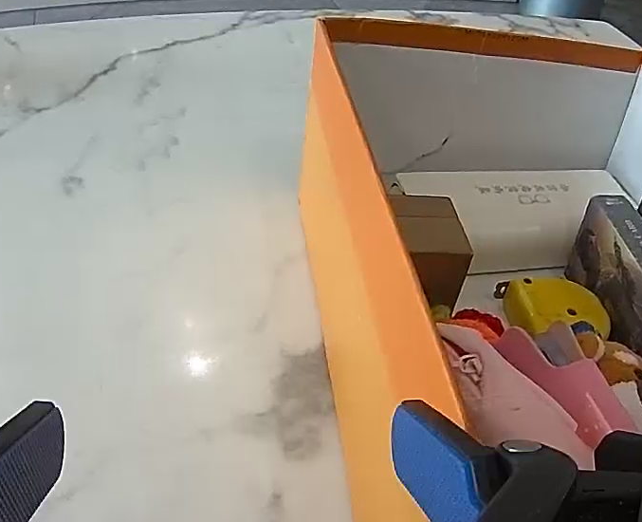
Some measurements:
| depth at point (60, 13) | 165.1 centimeters |
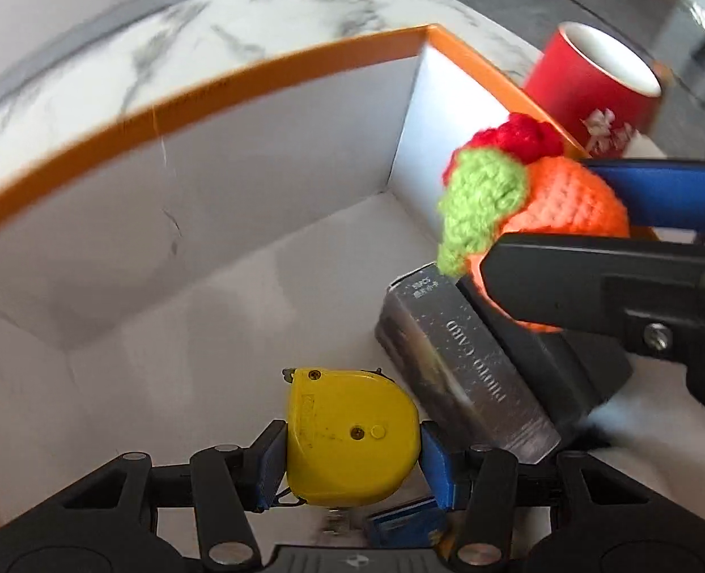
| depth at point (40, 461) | 13.3 centimeters |
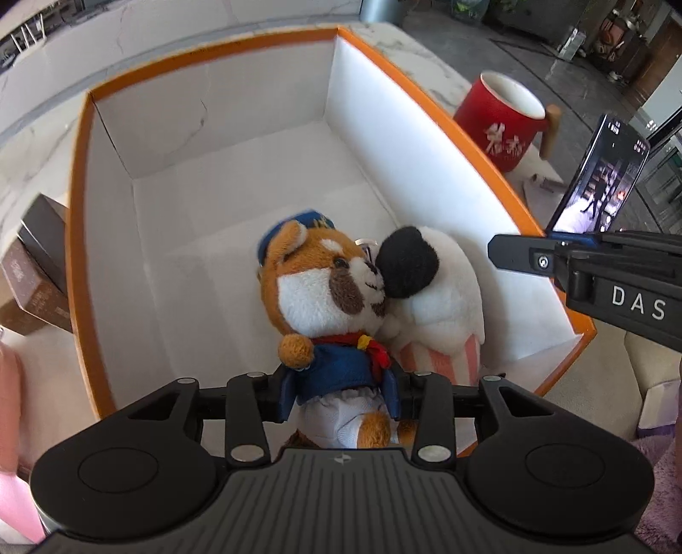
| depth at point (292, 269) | 14.4 centimeters |
